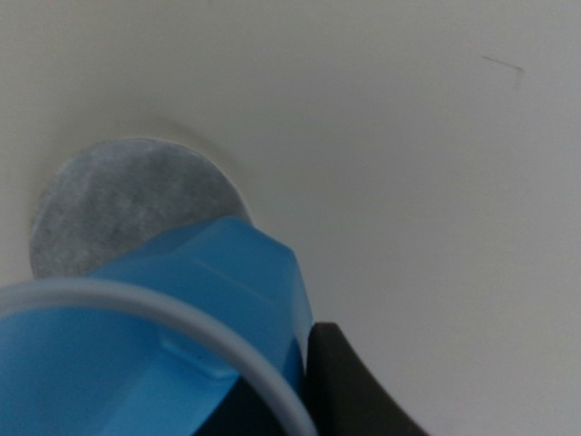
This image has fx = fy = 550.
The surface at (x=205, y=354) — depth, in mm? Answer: about 149 mm
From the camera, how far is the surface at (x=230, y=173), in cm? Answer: about 20.0 cm
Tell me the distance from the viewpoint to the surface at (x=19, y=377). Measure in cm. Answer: about 14.6 cm
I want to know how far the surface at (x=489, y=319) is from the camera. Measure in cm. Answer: about 20.2 cm
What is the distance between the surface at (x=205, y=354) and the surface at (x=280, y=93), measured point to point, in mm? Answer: about 98 mm
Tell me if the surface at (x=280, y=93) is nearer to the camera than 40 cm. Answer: yes
